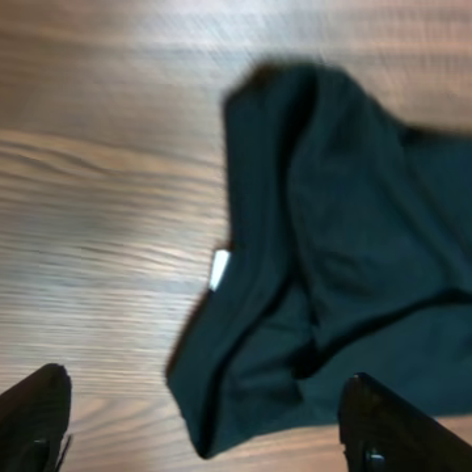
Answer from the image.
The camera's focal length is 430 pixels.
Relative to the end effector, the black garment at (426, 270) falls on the right.
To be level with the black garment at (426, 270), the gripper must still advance 146 millimetres.
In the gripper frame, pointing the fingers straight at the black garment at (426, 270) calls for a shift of 130 millimetres right and 56 millimetres down.
